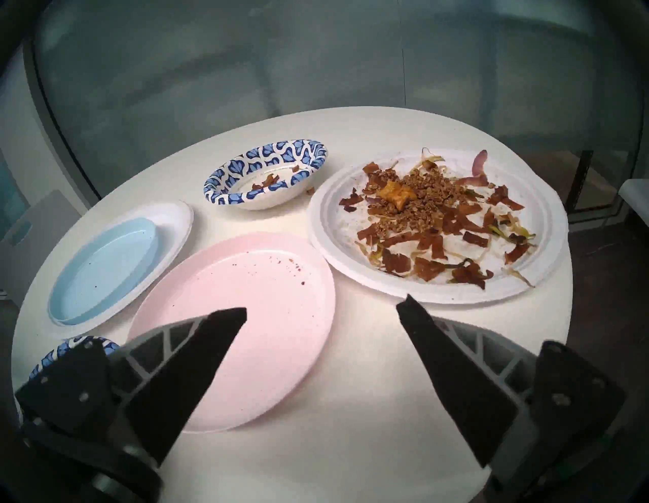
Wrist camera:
Given the food-covered white plate at (439,224) and the pink plate at (277,328), the farther one from the lens is the food-covered white plate.
In the comparison between the pale blue plate at (105,259) and the spot at (293,480), the closer to the camera is the spot at (293,480).
Relative to the camera, the spot at (183,271) sits at a depth of 24.9 centimetres.
The depth of the spot at (417,423) is 12.9 centimetres.
The distance from the camera to the spot at (196,79) is 72.0 centimetres.
The camera's distance to the spot at (165,186) is greater than its distance to the spot at (483,236) by 27.5 centimetres.
The spot at (460,209) is at a depth of 24.9 centimetres.
From the spot at (183,271) to the pink plate at (277,328) it is 12.9 centimetres.
